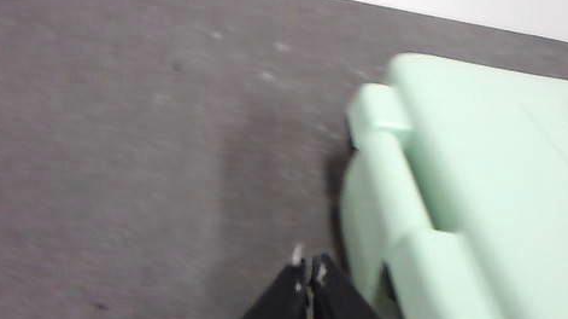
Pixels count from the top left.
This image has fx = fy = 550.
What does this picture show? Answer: A pale mint-green, box-like plastic object sits on a dark, speckled grey-brown surface, with dark gripper tips at the bottom edge.
Report the distance the point at <543, 215> lies ahead of the fingertips along the gripper's heading. Give it in metres. Answer: About 0.093 meters.
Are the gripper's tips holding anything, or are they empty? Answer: The gripper's tips look empty.
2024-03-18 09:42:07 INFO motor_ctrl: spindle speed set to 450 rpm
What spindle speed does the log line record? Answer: The log records a spindle speed of 450 rpm.
